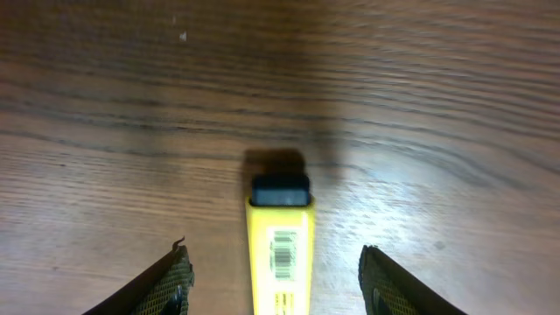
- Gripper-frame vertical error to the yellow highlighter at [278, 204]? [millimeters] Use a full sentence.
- In the gripper frame, the vertical correction needed to align with the yellow highlighter is 14 mm up.
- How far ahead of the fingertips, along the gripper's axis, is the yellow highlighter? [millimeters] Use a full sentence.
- Along the gripper's pointing direction, the yellow highlighter lies ahead of the fingertips by 13 mm.
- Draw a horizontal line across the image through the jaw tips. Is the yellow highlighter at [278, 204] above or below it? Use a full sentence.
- In the image, the yellow highlighter at [278, 204] is above the jaw tips.
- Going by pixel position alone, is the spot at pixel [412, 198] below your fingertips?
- No.
